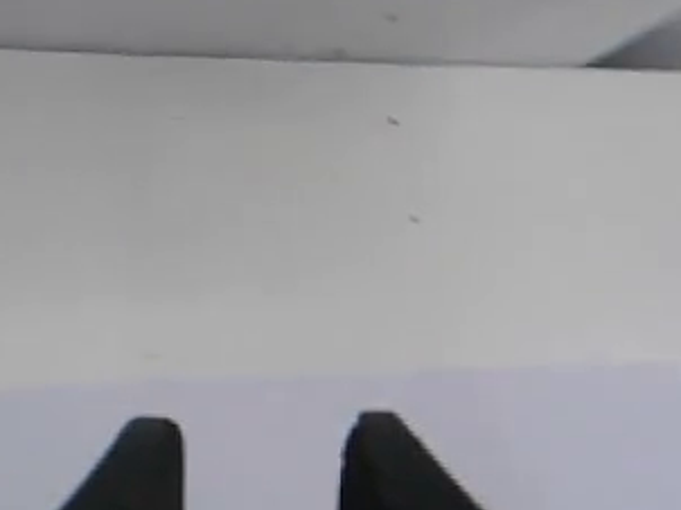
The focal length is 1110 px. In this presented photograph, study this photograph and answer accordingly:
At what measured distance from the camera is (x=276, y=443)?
40.5cm

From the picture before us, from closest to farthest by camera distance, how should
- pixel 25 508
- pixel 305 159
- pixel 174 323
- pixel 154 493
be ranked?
1. pixel 154 493
2. pixel 25 508
3. pixel 174 323
4. pixel 305 159

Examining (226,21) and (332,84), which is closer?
(226,21)

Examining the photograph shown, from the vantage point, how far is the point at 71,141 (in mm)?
433

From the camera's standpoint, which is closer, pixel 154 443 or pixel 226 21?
pixel 154 443

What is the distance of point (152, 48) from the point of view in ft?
1.54

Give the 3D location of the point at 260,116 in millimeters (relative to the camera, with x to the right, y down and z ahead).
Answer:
(-35, -60, 480)

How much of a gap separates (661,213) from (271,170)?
20.5cm

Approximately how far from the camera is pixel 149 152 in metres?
0.45

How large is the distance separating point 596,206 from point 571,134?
0.04m

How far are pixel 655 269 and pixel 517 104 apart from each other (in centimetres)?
10.2

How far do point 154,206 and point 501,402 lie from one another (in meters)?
0.16

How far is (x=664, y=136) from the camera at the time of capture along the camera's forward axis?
0.59 meters

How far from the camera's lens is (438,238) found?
488mm

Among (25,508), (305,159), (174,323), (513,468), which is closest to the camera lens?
(25,508)

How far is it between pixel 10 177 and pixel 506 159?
0.23 m

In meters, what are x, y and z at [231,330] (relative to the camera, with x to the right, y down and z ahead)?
(-0.042, 0.029, 0.421)

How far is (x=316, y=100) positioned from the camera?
49.9 cm

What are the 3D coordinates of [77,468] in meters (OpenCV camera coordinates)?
(-0.089, 0.072, 0.370)

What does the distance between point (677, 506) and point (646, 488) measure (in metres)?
0.01

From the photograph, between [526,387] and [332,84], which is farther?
[332,84]

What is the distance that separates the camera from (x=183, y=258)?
42.8cm

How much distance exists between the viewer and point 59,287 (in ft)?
1.31
